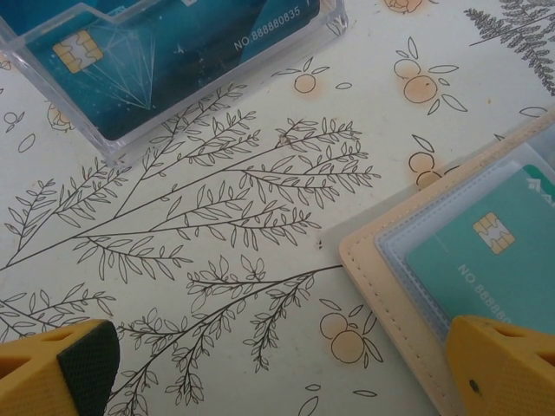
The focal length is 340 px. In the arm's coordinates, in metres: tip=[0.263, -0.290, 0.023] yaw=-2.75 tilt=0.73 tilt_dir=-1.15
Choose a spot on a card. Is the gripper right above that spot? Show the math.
Card: pixel (494, 260)
Spot straight below the gripper: (282, 331)
Error right in the picture: about 0.064 m
Error up in the picture: about 0.020 m
Picture right, in the arm's axes = (cos(yaw), sin(yaw)) = (cos(-2.75), sin(-2.75)) = (-0.924, -0.382)
Picture up, in the arm's axes = (-sin(yaw), cos(yaw)) = (0.382, -0.924)
Move = error right * picture right + error up * picture up = 0.064 * (-0.924, -0.382) + 0.020 * (0.382, -0.924) = (-0.051, -0.043) m
Target = tip + move = (0.263, -0.290) + (-0.051, -0.043) = (0.212, -0.333) m
Distance to move = sqrt((-0.051)^2 + (-0.043)^2) = 0.067 m
Lined up (within 0.02 m)? 0.067 >= 0.02, so no
